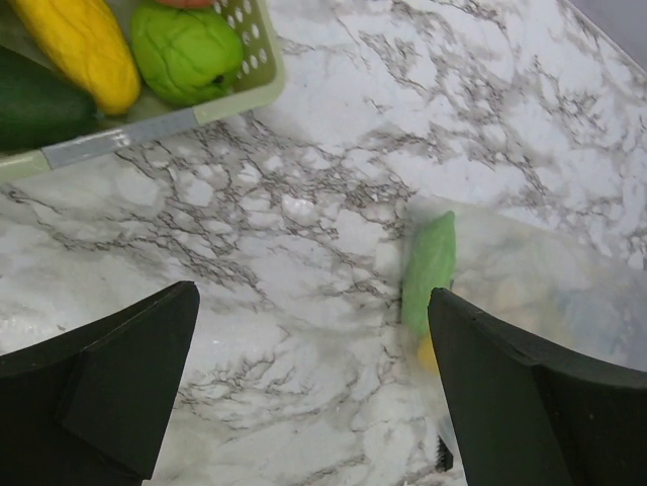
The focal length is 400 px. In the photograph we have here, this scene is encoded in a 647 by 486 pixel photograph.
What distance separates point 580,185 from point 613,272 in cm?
19.0

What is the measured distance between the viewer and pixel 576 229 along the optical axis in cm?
58.1

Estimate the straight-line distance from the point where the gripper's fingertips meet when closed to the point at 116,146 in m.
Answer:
0.14

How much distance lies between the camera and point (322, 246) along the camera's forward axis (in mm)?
379

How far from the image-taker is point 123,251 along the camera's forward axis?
0.30m

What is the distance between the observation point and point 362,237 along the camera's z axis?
0.40 m

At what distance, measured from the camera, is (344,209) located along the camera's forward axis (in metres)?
0.38

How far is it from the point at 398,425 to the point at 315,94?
1.238 ft

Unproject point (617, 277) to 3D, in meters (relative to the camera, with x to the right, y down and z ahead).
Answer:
(0.491, 0.051, 0.661)

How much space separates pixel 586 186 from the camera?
0.58 meters

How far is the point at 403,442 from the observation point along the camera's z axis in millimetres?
476

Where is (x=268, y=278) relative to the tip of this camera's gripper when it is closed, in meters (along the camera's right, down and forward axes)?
(-0.046, 0.009, 0.208)

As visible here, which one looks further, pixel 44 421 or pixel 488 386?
pixel 488 386

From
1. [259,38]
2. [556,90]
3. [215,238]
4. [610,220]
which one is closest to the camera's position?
[259,38]

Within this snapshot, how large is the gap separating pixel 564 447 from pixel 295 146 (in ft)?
1.04

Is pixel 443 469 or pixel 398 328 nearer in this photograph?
pixel 398 328

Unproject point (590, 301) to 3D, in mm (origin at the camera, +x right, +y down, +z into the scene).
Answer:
(426, 86, 630)

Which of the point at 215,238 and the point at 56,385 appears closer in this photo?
the point at 56,385

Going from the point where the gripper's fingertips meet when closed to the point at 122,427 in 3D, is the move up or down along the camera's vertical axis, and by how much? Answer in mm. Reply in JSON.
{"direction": "down", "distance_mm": 25}

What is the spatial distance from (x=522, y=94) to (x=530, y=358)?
0.49 m

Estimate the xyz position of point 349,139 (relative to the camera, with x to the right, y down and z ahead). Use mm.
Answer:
(22, -103, 374)

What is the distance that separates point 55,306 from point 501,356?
0.30 m

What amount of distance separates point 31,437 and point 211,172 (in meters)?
0.27

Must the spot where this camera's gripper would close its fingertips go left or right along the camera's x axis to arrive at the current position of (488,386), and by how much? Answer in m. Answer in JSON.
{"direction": "right", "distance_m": 0.045}

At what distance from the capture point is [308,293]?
38.0 cm

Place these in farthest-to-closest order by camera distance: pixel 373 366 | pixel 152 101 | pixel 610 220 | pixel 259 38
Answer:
pixel 610 220, pixel 373 366, pixel 152 101, pixel 259 38

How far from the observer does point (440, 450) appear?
1.672ft
